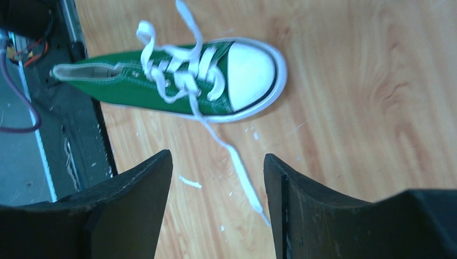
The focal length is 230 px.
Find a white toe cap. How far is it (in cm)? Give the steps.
Position in the image: (251, 71)
Endpoints: (251, 46), (251, 103)
Size in pixels = 103 - 46 = 57 px
Actual size: about 5.7 cm
Distance = focal length * actual size / size in pixels = 230 * 5.7 / 57 = 23.0 cm
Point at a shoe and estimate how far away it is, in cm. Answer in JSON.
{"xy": [213, 81], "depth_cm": 24.3}
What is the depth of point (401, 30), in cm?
22.9
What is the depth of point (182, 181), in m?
0.31
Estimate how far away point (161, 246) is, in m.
0.32
